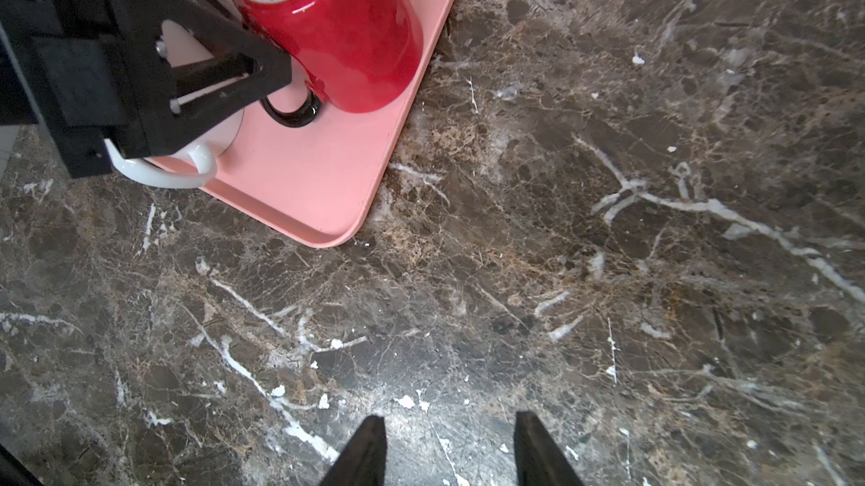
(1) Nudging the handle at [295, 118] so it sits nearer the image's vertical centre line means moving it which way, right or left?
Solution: right
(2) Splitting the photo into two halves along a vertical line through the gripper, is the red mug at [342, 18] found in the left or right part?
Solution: left
